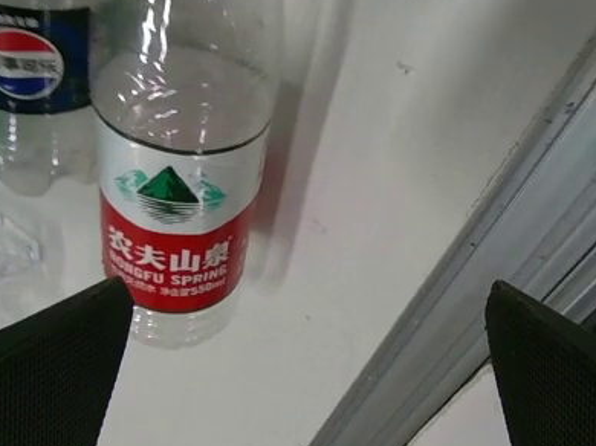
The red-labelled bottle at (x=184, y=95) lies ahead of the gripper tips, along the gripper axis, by 74 millimeters.
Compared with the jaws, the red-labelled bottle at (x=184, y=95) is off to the left.
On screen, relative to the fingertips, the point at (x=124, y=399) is lower.
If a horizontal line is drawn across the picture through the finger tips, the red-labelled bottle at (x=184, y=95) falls above it.
